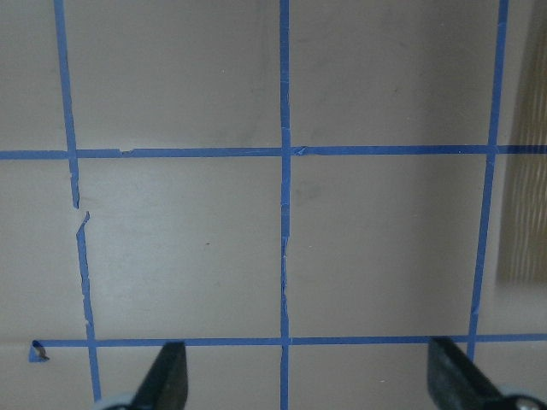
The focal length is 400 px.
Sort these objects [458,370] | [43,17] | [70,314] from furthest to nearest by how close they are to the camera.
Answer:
[70,314], [43,17], [458,370]

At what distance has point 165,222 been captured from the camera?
0.47 metres

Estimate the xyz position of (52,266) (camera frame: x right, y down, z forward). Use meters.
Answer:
(-0.272, 0.075, 0.484)

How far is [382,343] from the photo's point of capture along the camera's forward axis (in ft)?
1.67

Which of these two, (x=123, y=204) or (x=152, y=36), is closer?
(x=152, y=36)

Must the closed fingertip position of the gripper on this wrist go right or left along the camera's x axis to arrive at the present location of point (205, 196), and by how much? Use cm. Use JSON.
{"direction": "left", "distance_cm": 9.4}

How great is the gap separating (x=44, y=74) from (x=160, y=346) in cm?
34.9

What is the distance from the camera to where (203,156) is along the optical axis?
1.502 ft

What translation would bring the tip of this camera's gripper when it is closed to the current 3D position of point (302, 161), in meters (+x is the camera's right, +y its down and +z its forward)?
(0.019, -0.109, 0.300)

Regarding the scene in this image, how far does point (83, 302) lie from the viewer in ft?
1.62

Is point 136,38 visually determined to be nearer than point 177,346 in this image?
No

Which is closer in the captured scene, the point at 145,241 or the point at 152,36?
the point at 152,36

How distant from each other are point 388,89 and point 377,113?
28 millimetres

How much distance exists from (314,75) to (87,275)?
360 millimetres

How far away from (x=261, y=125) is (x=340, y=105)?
0.303 feet

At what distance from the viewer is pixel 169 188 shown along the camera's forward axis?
0.47 meters

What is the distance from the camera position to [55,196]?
0.47m

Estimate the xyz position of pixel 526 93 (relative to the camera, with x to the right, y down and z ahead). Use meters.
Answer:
(0.283, -0.126, 0.446)

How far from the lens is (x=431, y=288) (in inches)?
19.40

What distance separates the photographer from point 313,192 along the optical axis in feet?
1.53

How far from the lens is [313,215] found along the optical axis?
1.552ft

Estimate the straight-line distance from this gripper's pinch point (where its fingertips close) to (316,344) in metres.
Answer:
0.37

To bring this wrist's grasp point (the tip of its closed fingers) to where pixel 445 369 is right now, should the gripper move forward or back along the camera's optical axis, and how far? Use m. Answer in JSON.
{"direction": "back", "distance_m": 0.031}

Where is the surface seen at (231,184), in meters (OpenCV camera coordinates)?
(-0.052, -0.024, 0.465)

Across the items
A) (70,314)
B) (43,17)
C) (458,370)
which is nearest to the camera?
(458,370)

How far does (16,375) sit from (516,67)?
0.72 metres

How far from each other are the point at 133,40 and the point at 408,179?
0.34 metres
